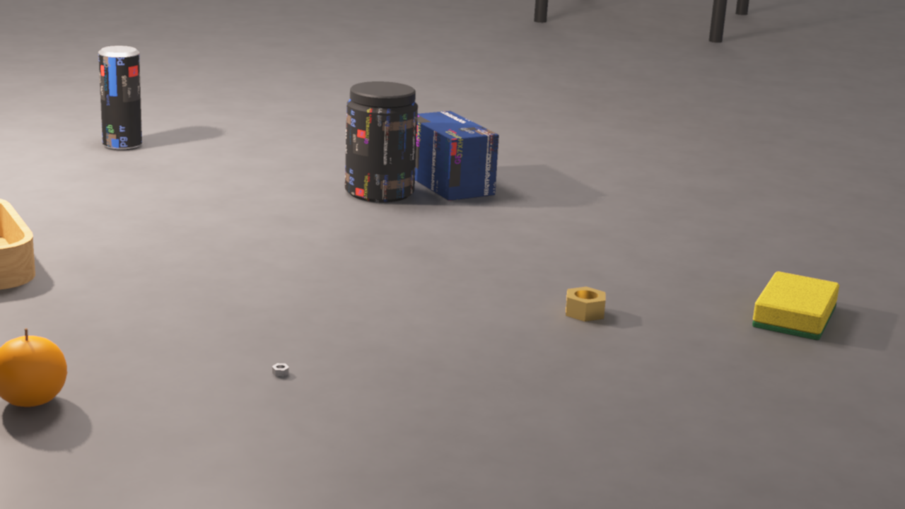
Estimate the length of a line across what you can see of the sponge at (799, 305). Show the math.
Actual size: about 7.4 cm
Opposite edges: (759, 298), (832, 312)
Size in pixels = sqrt((832 - 759)^2 + (312 - 298)^2) = 74 px
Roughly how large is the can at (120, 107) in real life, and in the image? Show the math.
Actual size: about 13.9 cm
Opposite edges: (118, 46), (122, 149)
Size in pixels = sqrt((122 - 118)^2 + (149 - 46)^2) = 103 px
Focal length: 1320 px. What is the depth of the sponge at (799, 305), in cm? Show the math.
Distance = focal length * actual size / size in pixels = 1320 * 7.4 / 74 = 132.0 cm
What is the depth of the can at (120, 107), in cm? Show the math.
Distance = focal length * actual size / size in pixels = 1320 * 13.9 / 103 = 178.1 cm
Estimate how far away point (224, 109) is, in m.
2.03
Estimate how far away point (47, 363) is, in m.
1.07
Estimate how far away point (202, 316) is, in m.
1.28
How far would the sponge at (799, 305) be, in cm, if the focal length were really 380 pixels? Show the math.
Distance = focal length * actual size / size in pixels = 380 * 7.4 / 74 = 38.0 cm
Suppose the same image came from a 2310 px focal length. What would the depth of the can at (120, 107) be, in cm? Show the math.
Distance = focal length * actual size / size in pixels = 2310 * 13.9 / 103 = 311.7 cm
